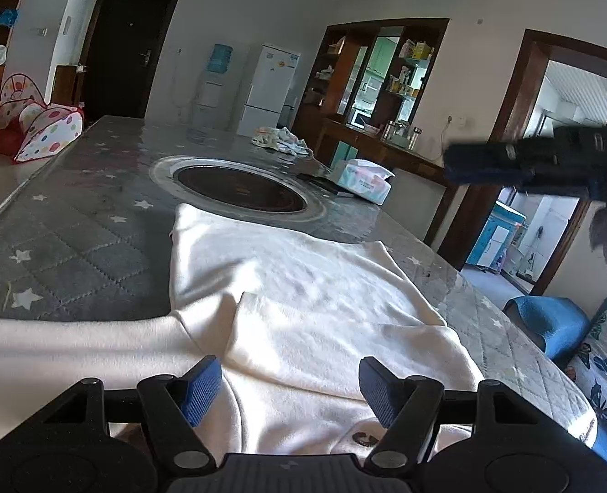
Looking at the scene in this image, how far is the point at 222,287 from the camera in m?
0.262

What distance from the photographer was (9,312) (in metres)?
0.169

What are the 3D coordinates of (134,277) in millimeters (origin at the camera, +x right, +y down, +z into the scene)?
(-142, 24, 260)

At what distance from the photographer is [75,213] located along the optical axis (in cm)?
31.8

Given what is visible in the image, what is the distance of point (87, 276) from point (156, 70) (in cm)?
443.1

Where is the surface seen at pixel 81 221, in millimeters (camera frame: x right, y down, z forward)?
(-237, -33, 309)

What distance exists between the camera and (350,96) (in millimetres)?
4093

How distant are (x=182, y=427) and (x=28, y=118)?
3438 millimetres

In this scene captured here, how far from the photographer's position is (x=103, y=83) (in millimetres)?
3423

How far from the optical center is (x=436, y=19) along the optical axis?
2.418 metres

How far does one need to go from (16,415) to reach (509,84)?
2.657 m

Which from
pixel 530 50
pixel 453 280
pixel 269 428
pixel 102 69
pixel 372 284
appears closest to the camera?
pixel 269 428

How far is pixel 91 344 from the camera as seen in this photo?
169 mm

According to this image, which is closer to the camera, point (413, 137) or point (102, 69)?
point (413, 137)

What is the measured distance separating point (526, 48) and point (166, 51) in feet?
12.838

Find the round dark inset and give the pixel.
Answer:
[240,185]

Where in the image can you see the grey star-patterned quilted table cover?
[74, 251]

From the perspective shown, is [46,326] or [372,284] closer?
[46,326]

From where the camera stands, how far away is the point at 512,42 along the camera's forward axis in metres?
1.772
